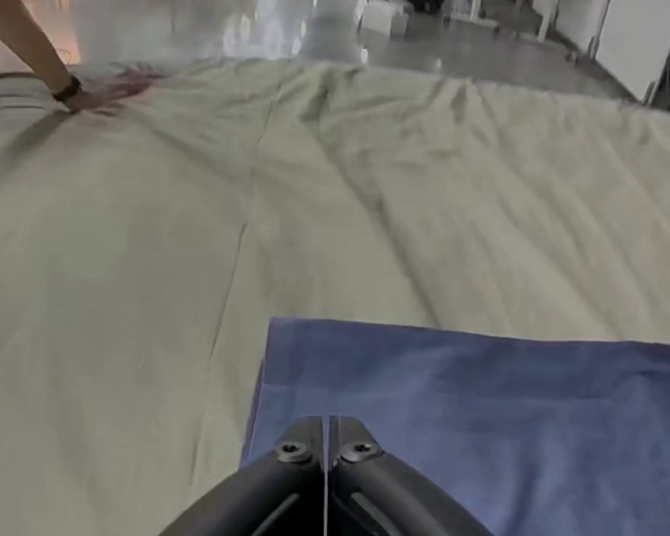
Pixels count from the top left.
<question>I want to know how far the surface at (300, 235) is from the camera. A rough figure will do. Spell it out.</question>
<answer>three hundred forty-six millimetres</answer>
<question>Of the surface at (275, 72) and the surface at (626, 452), which one is farther from the camera?</question>
<answer>the surface at (275, 72)</answer>
<question>i need the depth for the surface at (122, 31)
A rough figure will do. Spell it out.</question>
<answer>two thousand six hundred fifteen millimetres</answer>
<question>I'm trying to figure out if the surface at (172, 275) or the surface at (223, 417) is closer to the camera. Which?</question>
<answer>the surface at (223, 417)</answer>
